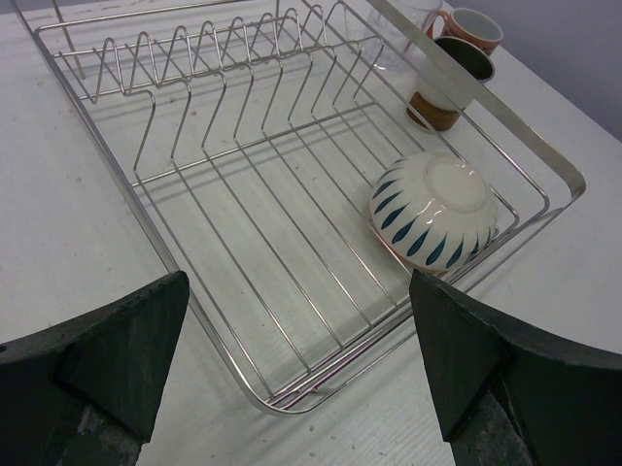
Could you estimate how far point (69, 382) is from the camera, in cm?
approx. 7.7 cm
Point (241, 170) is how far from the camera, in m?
approx. 0.363 m
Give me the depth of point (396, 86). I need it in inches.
approx. 19.6 in
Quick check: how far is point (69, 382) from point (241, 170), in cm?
approx. 30.2 cm
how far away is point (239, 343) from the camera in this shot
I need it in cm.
approx. 27.4 cm
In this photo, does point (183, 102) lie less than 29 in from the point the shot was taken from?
yep
